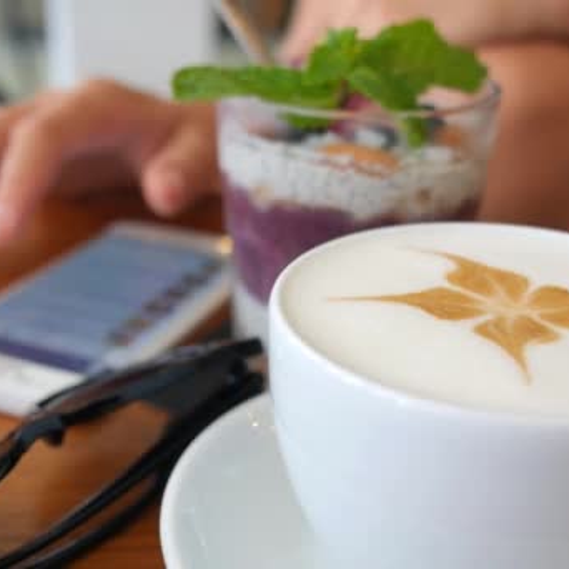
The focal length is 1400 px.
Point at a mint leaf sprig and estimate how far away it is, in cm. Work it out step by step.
Location: (348, 74)
Edges: (172, 87), (484, 67)
Size in pixels = √((484 - 172)² + (87 - 67)²) = 313 px
Actual size ≈ 8.9 cm
Distance from the camera = focal length · actual size / size in pixels = 1400 · 8.9 / 313 = 39.8 cm
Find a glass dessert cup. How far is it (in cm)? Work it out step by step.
Location: (341, 177)
Edges: (225, 220), (494, 120)
Size in pixels = √((494 - 225)² + (220 - 120)²) = 287 px
Actual size ≈ 8.2 cm
Distance from the camera = focal length · actual size / size in pixels = 1400 · 8.2 / 287 = 40.0 cm
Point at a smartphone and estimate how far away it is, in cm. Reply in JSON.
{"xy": [75, 318], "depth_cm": 44.7}
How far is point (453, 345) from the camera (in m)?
0.299
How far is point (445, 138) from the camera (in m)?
0.398
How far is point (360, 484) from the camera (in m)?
0.297
